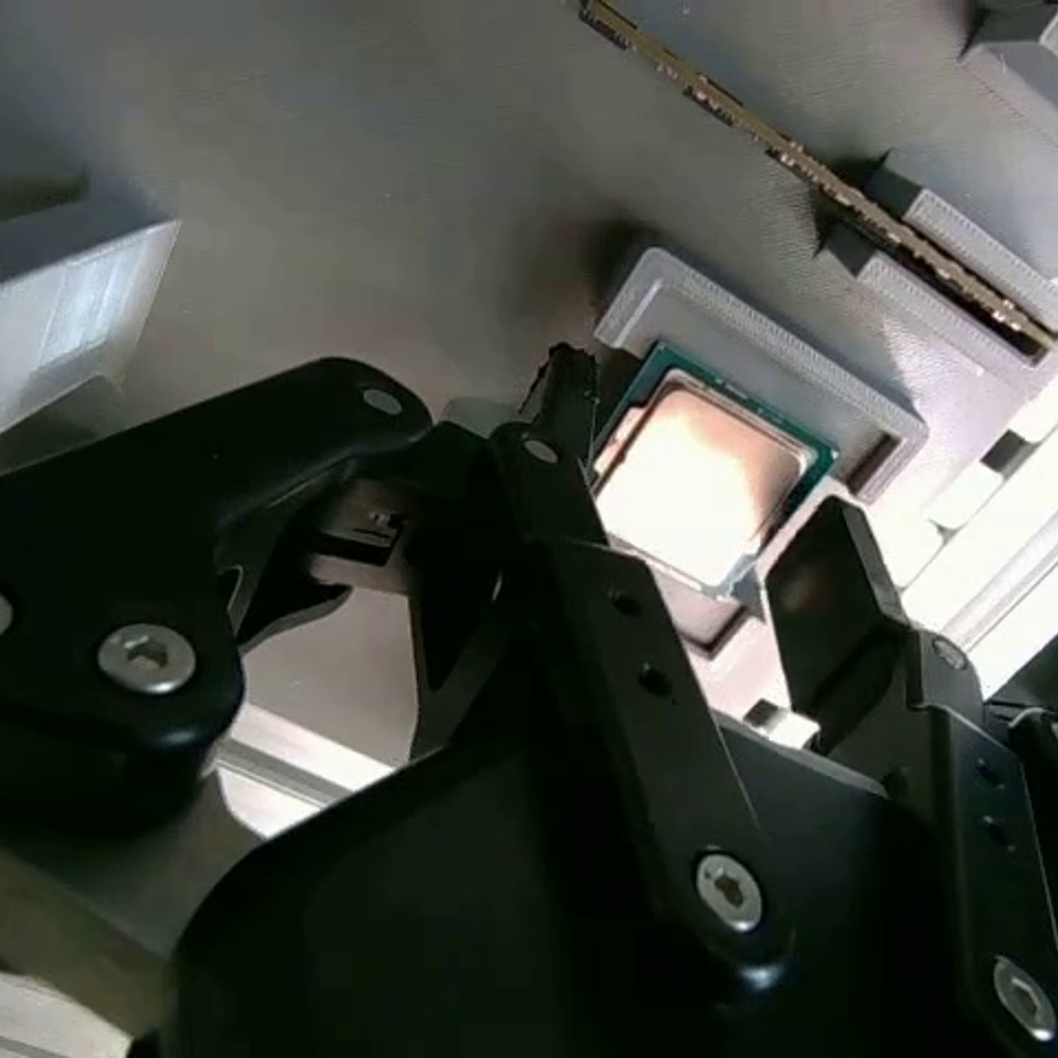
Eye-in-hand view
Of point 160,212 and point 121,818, point 121,818 is higher.
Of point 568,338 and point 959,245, point 568,338 is lower.
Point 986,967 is 10.6 cm above the tabletop.
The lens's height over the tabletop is 14.9 cm.
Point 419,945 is 11.2 cm above the tabletop.
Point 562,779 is 9.4 cm above the tabletop.
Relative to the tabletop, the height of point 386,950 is 11.3 cm.
